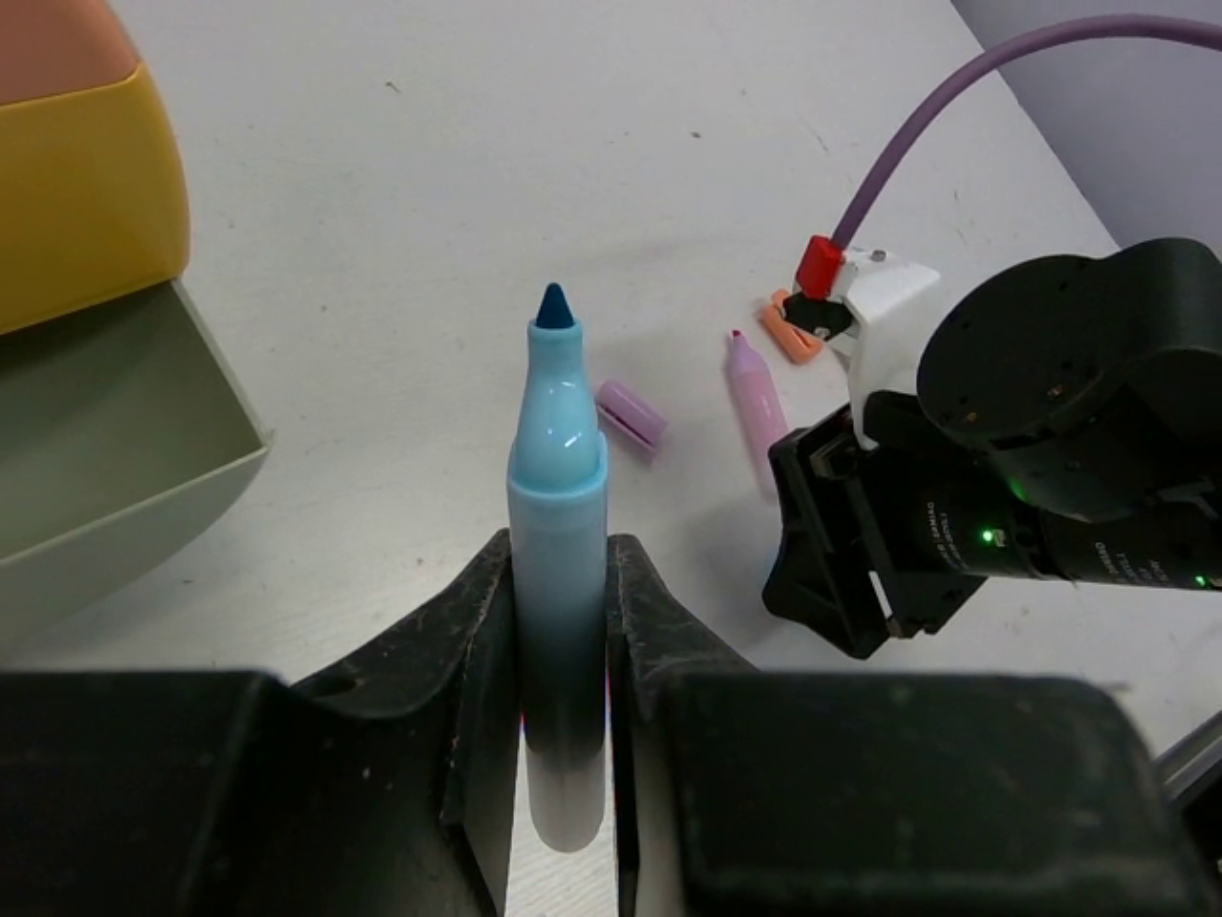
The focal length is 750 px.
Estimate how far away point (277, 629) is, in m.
0.31
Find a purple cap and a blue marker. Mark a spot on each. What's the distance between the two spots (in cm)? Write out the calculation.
Purple cap: pixel (621, 405), depth ~ 38.8 cm
Blue marker: pixel (558, 459), depth ~ 9.9 cm
Difference across the image ~ 3.5 cm
Depth difference = 38.8 - 9.9 = 28.9 cm
Straight-line distance = sqrt(difference across the image**2 + depth difference**2) = sqrt(3.5**2 + 28.9**2) = 29.1 cm
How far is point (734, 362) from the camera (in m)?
0.44
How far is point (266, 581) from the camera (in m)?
0.32
